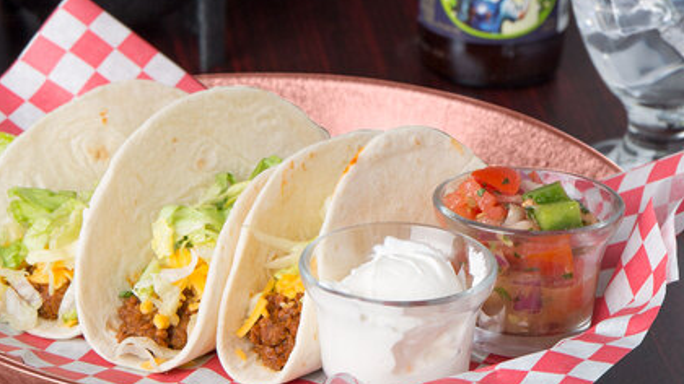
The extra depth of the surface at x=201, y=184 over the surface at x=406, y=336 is 4.1 inches.
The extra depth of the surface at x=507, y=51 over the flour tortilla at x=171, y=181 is 7.5 inches.
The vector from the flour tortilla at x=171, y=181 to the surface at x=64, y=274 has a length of 2.1 inches.
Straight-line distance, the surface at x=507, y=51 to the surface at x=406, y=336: 12.2 inches.
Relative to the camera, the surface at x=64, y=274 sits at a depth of 29.1 inches.
